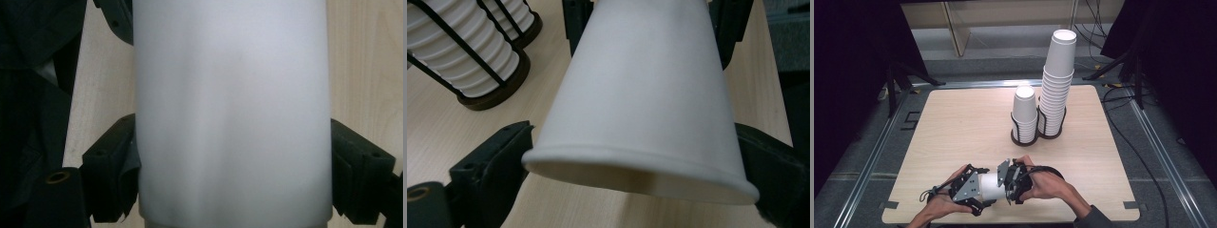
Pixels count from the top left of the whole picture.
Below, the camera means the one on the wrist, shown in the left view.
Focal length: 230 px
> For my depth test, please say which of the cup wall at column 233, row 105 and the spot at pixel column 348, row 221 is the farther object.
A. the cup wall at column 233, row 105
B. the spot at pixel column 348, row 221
B.
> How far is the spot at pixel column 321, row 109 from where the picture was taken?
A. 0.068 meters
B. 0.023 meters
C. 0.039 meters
A.
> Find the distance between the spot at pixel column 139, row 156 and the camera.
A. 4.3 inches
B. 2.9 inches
B.
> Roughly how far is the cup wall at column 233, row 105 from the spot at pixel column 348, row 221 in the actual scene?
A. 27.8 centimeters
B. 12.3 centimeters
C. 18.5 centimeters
C.
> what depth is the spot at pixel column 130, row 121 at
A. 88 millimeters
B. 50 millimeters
A.
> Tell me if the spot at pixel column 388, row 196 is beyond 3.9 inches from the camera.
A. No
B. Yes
A.
